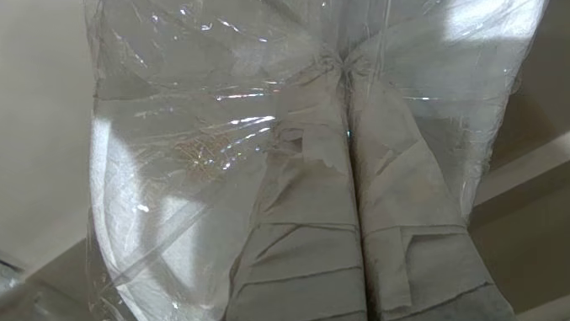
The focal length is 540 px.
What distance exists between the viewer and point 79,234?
0.478 m

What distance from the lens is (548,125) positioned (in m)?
0.248

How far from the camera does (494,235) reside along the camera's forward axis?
0.816 feet

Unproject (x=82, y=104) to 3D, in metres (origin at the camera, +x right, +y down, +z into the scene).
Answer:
(-0.137, -0.038, 0.369)

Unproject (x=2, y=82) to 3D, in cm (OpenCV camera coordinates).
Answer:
(-18.6, -5.1, 35.8)

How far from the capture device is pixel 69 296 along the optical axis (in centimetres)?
53.9

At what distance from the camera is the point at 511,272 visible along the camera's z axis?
235 mm

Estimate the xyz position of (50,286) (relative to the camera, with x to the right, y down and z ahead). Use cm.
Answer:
(-22.3, 11.8, 53.4)

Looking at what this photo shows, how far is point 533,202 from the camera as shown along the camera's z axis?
240mm

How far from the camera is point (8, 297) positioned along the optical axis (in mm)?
533

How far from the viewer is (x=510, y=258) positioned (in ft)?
0.780

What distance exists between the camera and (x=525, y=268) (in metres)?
0.230
